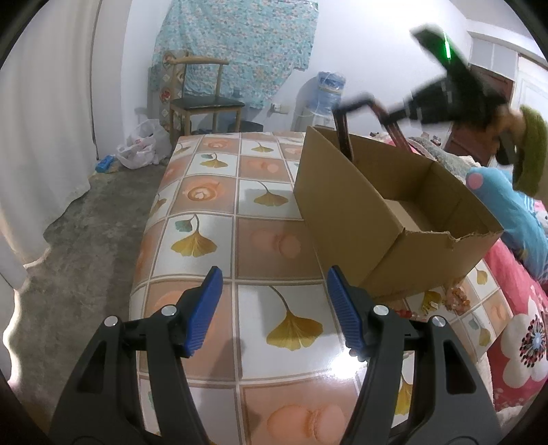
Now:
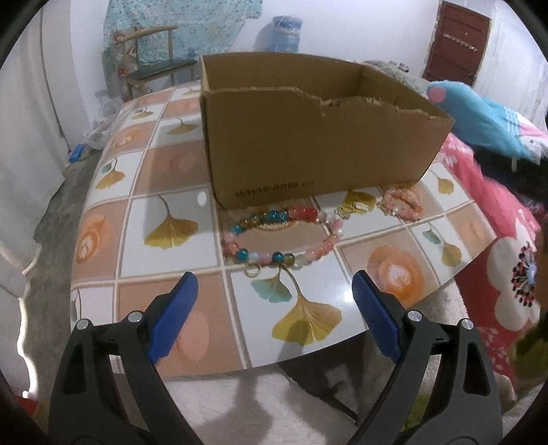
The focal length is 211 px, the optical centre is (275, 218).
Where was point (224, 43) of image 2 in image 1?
[269, 90]
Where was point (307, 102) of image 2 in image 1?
[449, 241]
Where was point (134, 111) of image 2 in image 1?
[200, 154]
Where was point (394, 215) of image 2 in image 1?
[452, 309]
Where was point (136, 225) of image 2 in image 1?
[251, 319]
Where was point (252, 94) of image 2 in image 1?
[430, 237]
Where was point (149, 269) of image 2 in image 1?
[279, 371]
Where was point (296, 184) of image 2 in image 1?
[402, 291]
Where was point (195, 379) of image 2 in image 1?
out of view
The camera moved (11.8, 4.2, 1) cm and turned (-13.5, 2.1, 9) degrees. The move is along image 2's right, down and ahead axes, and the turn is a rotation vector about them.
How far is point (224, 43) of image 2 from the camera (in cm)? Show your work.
In image 1: (269, 90)
Lens distortion: too large to triangulate
Depth by eye ≈ 126.8 cm
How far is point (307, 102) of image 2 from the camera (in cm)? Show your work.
In image 1: (449, 241)
Lens distortion: too large to triangulate
Depth by eye ≈ 12.4 cm
